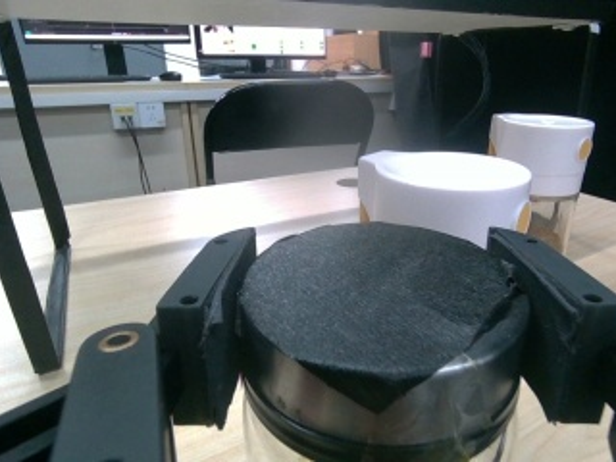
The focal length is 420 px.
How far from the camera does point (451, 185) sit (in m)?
0.140

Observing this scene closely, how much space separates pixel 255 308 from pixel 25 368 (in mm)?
252

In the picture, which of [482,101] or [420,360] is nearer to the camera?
[420,360]

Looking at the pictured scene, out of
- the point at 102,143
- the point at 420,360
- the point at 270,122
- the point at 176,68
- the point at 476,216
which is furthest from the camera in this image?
the point at 176,68

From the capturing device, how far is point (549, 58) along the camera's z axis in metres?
1.325

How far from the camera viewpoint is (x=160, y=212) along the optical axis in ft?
1.678

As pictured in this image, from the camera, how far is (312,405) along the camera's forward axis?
0.065m

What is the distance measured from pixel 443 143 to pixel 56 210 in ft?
4.806

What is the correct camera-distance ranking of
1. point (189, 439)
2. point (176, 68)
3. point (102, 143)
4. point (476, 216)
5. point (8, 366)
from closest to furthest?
point (476, 216) < point (189, 439) < point (8, 366) < point (102, 143) < point (176, 68)

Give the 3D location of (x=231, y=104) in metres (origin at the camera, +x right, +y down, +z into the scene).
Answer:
(-0.171, -0.286, 0.959)

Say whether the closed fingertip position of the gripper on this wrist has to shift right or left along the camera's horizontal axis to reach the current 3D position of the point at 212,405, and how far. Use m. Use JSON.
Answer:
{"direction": "left", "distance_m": 0.033}

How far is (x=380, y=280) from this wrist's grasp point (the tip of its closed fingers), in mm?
30

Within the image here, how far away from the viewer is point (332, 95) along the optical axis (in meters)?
1.013

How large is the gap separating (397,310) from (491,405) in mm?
21

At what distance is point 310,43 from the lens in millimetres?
1928

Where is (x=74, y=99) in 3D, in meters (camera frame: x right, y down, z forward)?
(-0.750, -0.425, 1.381)

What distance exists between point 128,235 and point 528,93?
1.443 m

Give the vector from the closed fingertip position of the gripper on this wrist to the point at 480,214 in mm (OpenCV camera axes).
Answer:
(42, -13, 24)

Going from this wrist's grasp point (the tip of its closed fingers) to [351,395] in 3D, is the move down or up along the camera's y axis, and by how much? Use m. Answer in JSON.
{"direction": "down", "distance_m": 0.017}

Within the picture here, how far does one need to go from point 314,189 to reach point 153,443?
1.792 ft

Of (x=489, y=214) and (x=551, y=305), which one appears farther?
(x=489, y=214)

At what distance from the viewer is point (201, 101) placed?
5.102 ft

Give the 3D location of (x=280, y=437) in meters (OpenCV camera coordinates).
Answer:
(-0.005, 0.035, 0.072)

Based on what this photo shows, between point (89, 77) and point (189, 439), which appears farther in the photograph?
point (89, 77)

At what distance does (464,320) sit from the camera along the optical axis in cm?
7.1

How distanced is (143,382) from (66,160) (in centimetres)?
160.3

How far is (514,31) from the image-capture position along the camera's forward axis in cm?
140.6
